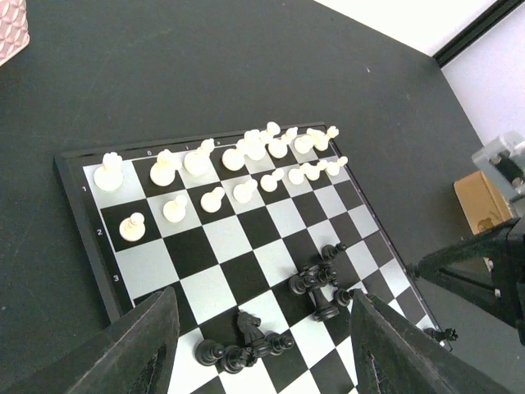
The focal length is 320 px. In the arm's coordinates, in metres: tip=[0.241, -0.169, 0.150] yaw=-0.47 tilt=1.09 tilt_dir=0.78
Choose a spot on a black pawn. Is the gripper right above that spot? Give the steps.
Black pawn: pixel (208, 352)
Spot straight below the gripper: (149, 354)
Offset right in the picture ≈ 0.028 m
Offset up in the picture ≈ 0.001 m
Picture right, in the arm's axes = (cos(yaw), sin(yaw)) = (cos(-0.47), sin(-0.47)) = (0.892, -0.453)
Picture up, in the arm's axes = (-sin(yaw), cos(yaw)) = (0.453, 0.892)
Move = offset right * picture right + offset up * picture up = 0.028 * (0.892, -0.453) + 0.001 * (0.453, 0.892) = (0.025, -0.012) m
Goal = tip + move = (0.241, -0.169) + (0.025, -0.012) = (0.266, -0.181) m
Length of the move = sqrt(0.025^2 + (-0.012)^2) = 0.028 m
Lined up (within 0.02 m)? 0.028 >= 0.02, so no
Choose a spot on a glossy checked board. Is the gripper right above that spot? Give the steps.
Glossy checked board: pixel (228, 260)
Spot straight below the gripper: (149, 354)
Offset right in the picture ≈ 0.042 m
Offset up in the picture ≈ 0.065 m
Picture right, in the arm's axes = (cos(yaw), sin(yaw)) = (cos(-0.47), sin(-0.47)) = (0.892, -0.453)
Picture up, in the arm's axes = (-sin(yaw), cos(yaw)) = (0.453, 0.892)
Move = offset right * picture right + offset up * picture up = 0.042 * (0.892, -0.453) + 0.065 * (0.453, 0.892) = (0.067, 0.039) m
Goal = tip + move = (0.241, -0.169) + (0.067, 0.039) = (0.308, -0.130) m
Length of the move = sqrt(0.067^2 + 0.039^2) = 0.078 m
Lined up (within 0.02 m)? 0.078 >= 0.02, so no
